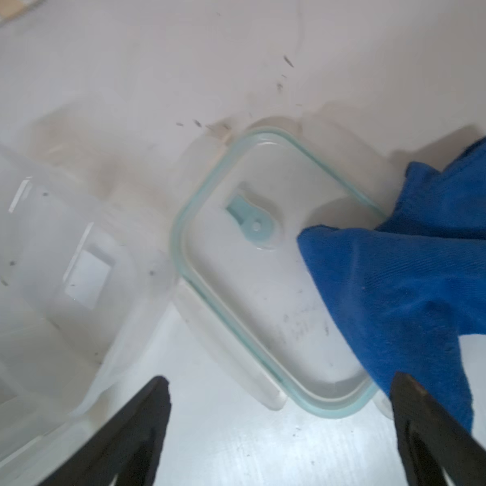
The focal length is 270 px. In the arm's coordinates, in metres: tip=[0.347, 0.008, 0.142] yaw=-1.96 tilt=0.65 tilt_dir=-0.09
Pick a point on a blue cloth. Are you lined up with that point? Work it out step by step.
Blue cloth: pixel (468, 264)
Spot straight below the gripper: (310, 331)
Offset right in the picture: about 0.104 m
Offset up in the picture: about 0.048 m
Picture right, in the arm's axes = (cos(yaw), sin(yaw)) = (cos(-1.96), sin(-1.96)) = (-0.379, -0.925)
Picture up, in the arm's axes = (-sin(yaw), cos(yaw)) = (0.925, -0.379)
Move = offset right * picture right + offset up * picture up = 0.104 * (-0.379, -0.925) + 0.048 * (0.925, -0.379) = (0.005, -0.114) m
Goal = tip + move = (0.347, 0.008) + (0.005, -0.114) = (0.352, -0.106) m
Length of the move = sqrt(0.005^2 + (-0.114)^2) = 0.114 m
Lined up (within 0.02 m)? 0.114 >= 0.02, so no
